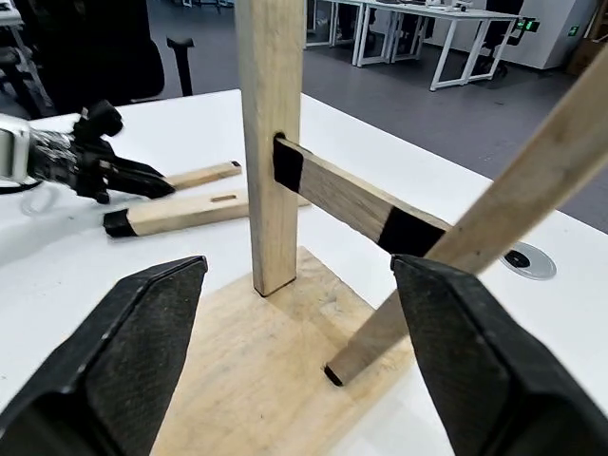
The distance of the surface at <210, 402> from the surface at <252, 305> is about 7 cm.
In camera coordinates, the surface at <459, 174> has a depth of 44 cm.
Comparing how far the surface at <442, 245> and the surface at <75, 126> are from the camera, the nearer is the surface at <442, 245>.
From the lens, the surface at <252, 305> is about 23 cm away.
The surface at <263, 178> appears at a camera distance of 18 cm.
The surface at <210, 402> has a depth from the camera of 18 cm.
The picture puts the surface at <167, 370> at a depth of 7 cm.
